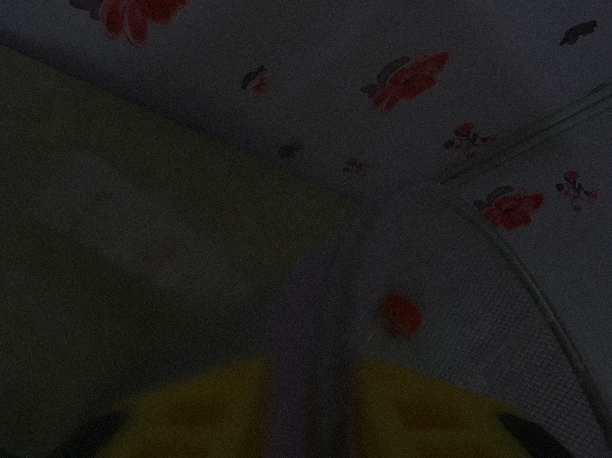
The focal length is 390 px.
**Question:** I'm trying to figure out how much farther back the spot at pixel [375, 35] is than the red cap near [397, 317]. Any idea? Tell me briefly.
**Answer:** 16.9 cm, approximately.

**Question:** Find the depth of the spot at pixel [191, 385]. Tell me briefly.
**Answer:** That's 7.5 cm.

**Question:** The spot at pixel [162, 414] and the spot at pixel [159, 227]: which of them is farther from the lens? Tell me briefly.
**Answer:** The spot at pixel [159, 227], by depth.

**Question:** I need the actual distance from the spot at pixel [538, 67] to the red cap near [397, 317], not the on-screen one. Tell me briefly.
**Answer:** 47.2 cm

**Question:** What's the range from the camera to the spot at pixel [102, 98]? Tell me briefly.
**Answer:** Depth: 41.2 cm.

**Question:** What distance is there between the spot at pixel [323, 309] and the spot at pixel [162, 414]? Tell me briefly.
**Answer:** Roughly 4.5 cm in a straight line.

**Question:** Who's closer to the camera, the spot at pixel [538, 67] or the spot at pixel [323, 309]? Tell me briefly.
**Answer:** I'd say the spot at pixel [323, 309].

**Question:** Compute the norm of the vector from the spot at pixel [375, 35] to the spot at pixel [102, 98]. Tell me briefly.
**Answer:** About 31.3 cm.

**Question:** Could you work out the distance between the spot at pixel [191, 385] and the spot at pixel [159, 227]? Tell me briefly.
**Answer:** Looks like 26.3 cm.

